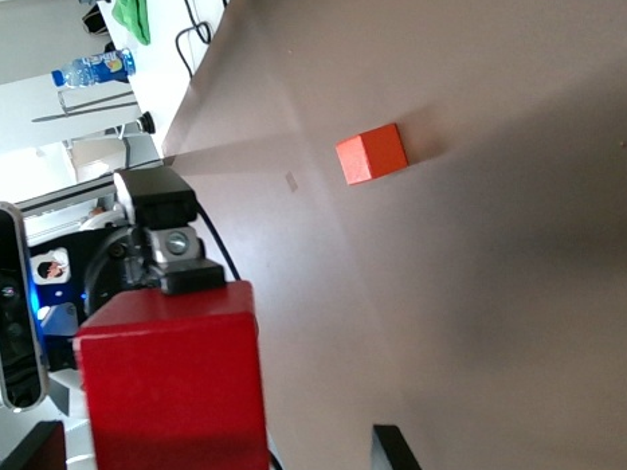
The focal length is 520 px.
the red block near column 169, row 367 left or right of hand: left
